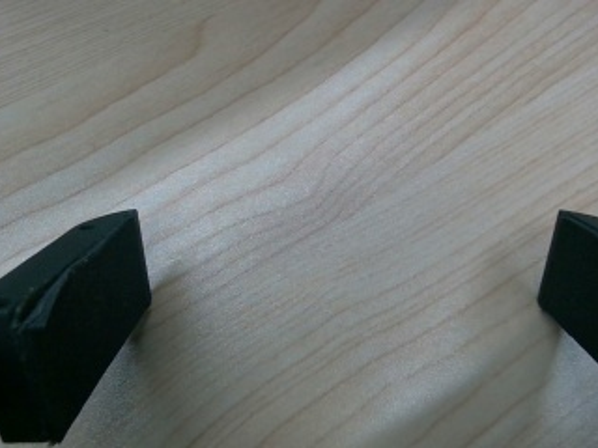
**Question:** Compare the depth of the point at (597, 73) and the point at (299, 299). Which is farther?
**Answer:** the point at (597, 73)

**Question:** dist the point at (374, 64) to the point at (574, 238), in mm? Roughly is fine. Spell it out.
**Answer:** ninety-two millimetres

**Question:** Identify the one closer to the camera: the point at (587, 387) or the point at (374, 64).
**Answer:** the point at (587, 387)

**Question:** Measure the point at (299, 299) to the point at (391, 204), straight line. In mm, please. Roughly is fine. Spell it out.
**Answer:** thirty-nine millimetres

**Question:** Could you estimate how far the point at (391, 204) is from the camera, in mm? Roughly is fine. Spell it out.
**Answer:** one hundred twenty millimetres

